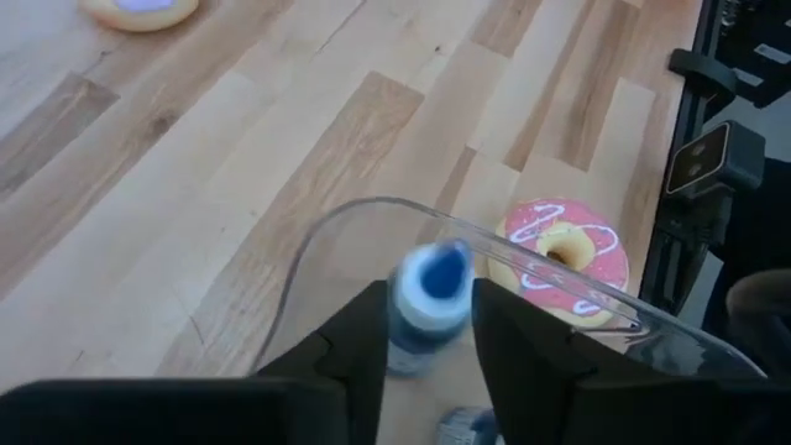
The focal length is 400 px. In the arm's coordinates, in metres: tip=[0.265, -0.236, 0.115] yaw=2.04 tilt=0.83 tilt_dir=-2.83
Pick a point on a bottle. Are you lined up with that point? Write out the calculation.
Bottle: at (467, 424)
Where the gripper would land if lowered straight down: (428, 303)
Error right in the image ≈ 0.045 m
Error up in the image ≈ -0.031 m
Image right, in the arm's axes = (cos(yaw), sin(yaw)) = (cos(2.04), sin(2.04)) = (-0.452, 0.892)
Image up, in the arm's axes = (-sin(yaw), cos(yaw)) = (-0.892, -0.452)
Move = error right × image right + error up × image up = 0.045 × (-0.452, 0.892) + (-0.031) × (-0.892, -0.452) = (0.007, 0.054) m
Target = tip + move = (0.265, -0.236) + (0.007, 0.054) = (0.272, -0.182) m
Distance to move = √(0.007² + 0.054²) = 0.054 m
Lined up (within 0.02 m)? 0.054 ≥ 0.02, so no
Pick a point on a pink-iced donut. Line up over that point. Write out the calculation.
Pink-iced donut: at (553, 226)
Where the gripper would land if lowered straight down: (428, 303)
Error right in the image ≈ 0.097 m
Error up in the image ≈ 0.074 m
Image right, in the arm's axes = (cos(yaw), sin(yaw)) = (cos(2.04), sin(2.04)) = (-0.452, 0.892)
Image up, in the arm's axes = (-sin(yaw), cos(yaw)) = (-0.892, -0.452)
Move = error right × image right + error up × image up = 0.097 × (-0.452, 0.892) + 0.074 × (-0.892, -0.452) = (-0.110, 0.053) m
Target = tip + move = (0.265, -0.236) + (-0.110, 0.053) = (0.155, -0.183) m
Distance to move = √((-0.110)² + 0.053²) = 0.122 m
Lined up already (within 0.02 m)? 0.122 ≥ 0.02, so no
